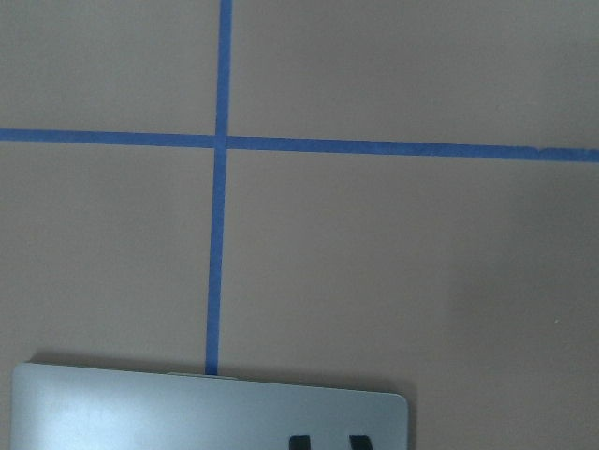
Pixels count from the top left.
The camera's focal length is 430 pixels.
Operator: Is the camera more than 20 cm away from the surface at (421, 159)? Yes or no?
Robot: Yes
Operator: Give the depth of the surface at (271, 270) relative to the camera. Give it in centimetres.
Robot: 33.1 cm
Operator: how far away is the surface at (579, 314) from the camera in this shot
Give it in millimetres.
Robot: 310 mm
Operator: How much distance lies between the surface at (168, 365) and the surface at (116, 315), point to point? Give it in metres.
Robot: 0.057 m
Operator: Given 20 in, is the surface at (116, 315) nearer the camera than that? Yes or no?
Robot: Yes
